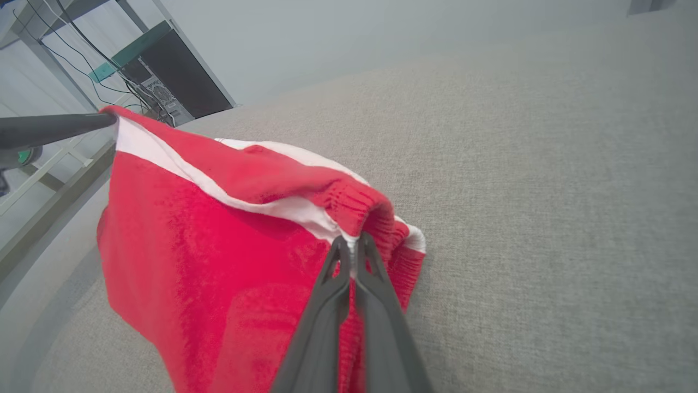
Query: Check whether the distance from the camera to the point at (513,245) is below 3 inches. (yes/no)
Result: No.
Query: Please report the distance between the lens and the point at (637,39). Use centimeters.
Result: 18.8
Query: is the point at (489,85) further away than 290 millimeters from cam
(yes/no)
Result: No.
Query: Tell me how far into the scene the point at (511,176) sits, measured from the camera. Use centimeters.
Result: 15.4
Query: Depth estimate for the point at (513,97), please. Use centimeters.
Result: 19.2
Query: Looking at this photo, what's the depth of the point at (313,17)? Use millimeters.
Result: 588
